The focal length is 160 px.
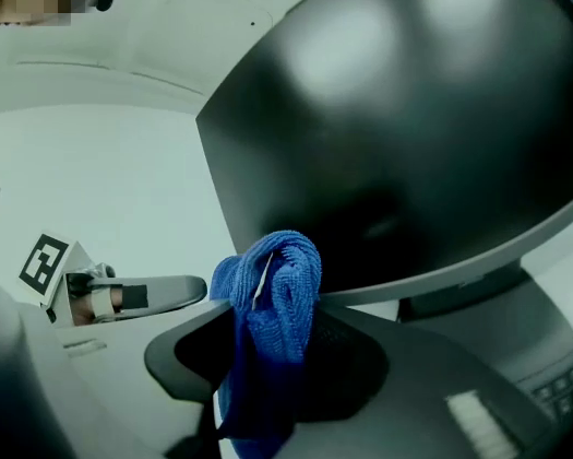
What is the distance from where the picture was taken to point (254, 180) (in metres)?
0.19

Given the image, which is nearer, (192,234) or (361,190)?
(361,190)

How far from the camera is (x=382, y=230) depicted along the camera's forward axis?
0.13 m

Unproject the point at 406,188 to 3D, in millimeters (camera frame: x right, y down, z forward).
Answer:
(95, -31, 113)

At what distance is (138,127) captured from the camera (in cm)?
93.8

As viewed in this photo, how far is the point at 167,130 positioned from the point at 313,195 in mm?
1812

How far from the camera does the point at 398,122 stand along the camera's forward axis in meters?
0.10

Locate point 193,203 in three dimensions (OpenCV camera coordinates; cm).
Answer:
(-74.2, -20.1, 119.0)

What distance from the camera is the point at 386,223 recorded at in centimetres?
12.7

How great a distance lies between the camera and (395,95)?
3.81 inches

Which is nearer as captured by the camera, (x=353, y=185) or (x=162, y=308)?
(x=162, y=308)

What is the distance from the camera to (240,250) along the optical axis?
0.22 meters

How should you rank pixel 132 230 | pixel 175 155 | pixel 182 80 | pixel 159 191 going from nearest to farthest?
pixel 132 230 → pixel 159 191 → pixel 175 155 → pixel 182 80

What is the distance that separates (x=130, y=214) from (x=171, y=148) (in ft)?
2.54

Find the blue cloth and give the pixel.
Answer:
(273, 294)

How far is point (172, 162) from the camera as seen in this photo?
3.772 feet

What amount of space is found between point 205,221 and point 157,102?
1877mm

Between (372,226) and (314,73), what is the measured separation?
155 mm
